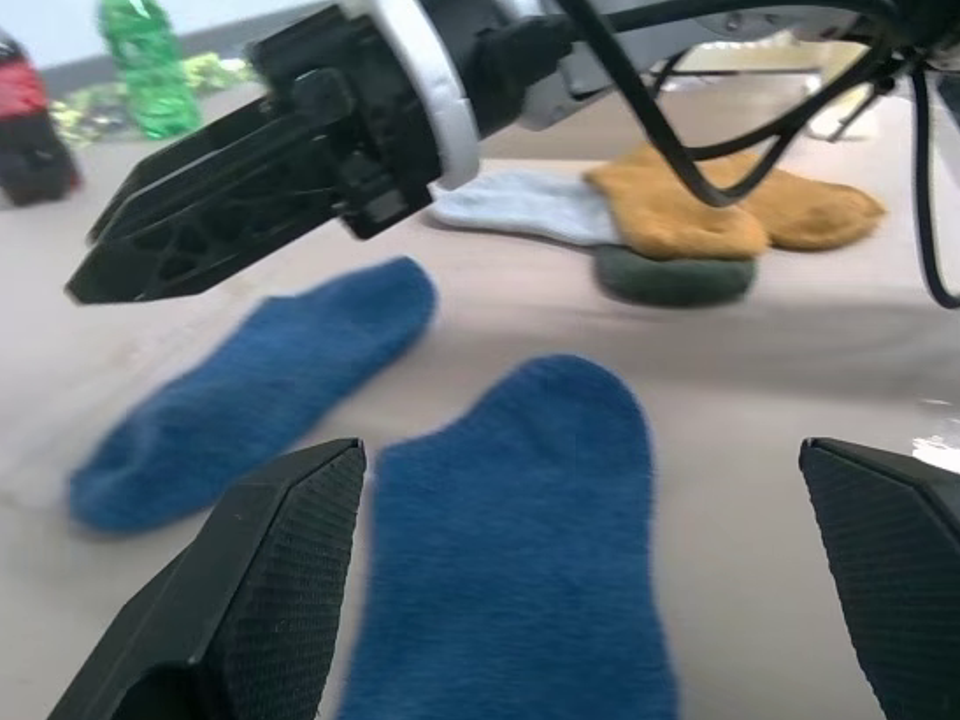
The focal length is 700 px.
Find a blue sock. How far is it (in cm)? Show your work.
Pixel: (315, 345)
Opposite edges: (94, 525), (413, 262)
Size in the image = sqrt((413 - 94)**2 + (525 - 262)**2) = 413 px
Physical size ~ 16.1 cm
Depth = focal length * physical size / size in the image = 700 * 16.1 / 413 = 27.3 cm
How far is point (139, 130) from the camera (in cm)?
61.0
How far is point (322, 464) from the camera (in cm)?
8.8
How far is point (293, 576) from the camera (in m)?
0.074
